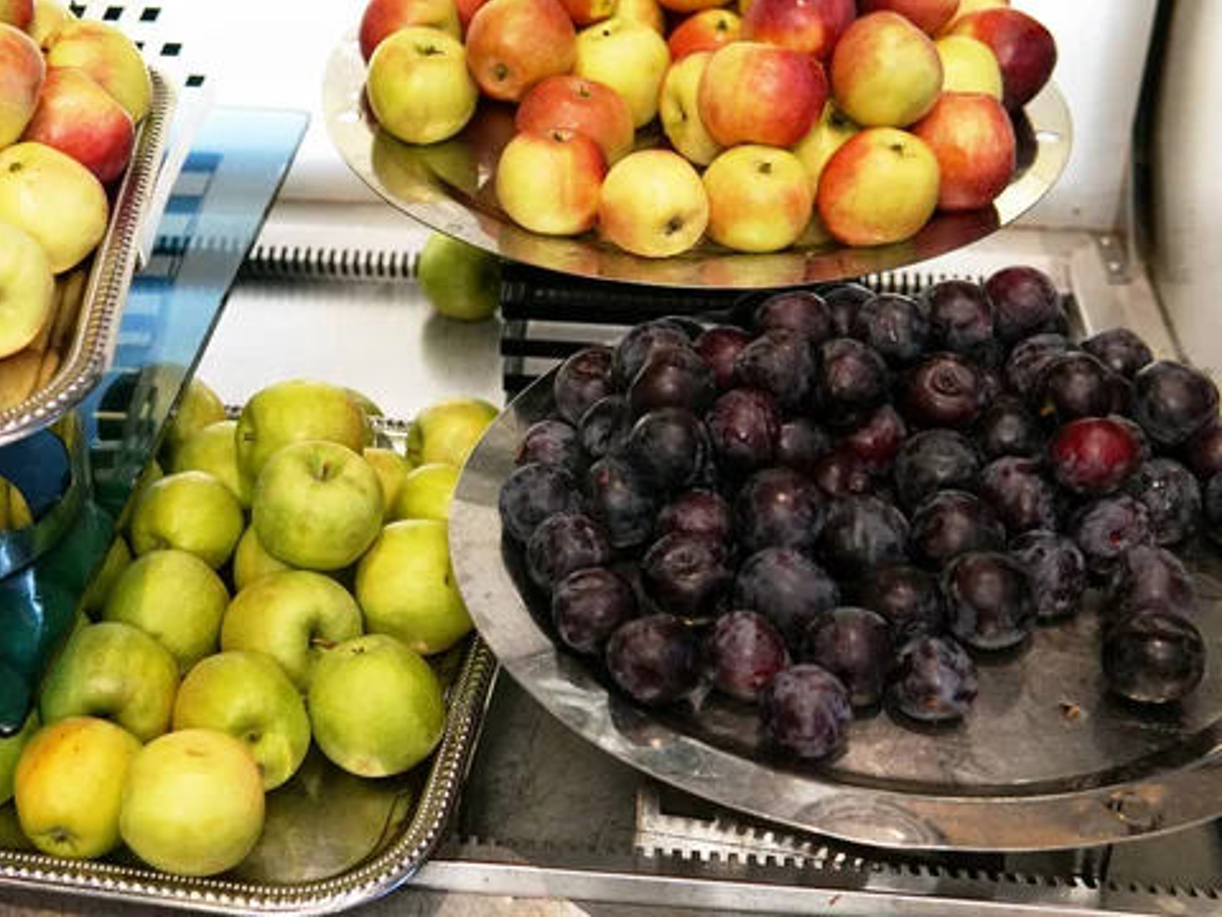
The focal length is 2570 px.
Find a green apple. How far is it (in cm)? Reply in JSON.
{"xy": [192, 803], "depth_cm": 119.1}
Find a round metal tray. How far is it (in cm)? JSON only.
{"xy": [482, 217], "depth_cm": 145.2}
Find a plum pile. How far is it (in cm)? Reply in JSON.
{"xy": [866, 503], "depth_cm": 120.4}
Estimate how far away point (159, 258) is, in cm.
147.1
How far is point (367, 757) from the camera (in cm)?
125.6
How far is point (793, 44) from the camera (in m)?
1.464
